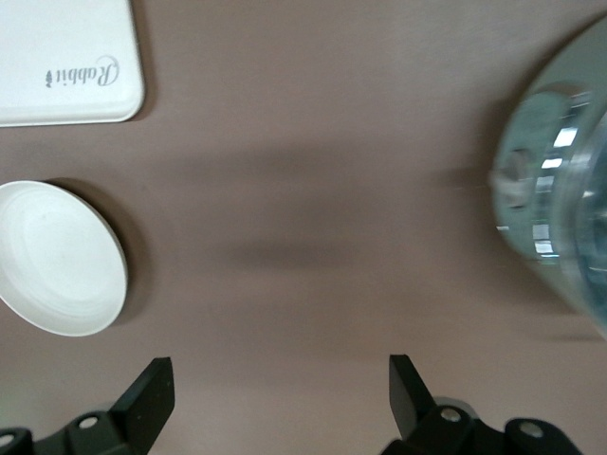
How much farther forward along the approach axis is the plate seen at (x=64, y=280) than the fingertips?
29.5 cm

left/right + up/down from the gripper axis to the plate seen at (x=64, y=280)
Left: 29.2 cm, then down: 3.9 cm

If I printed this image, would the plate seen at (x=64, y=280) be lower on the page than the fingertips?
No

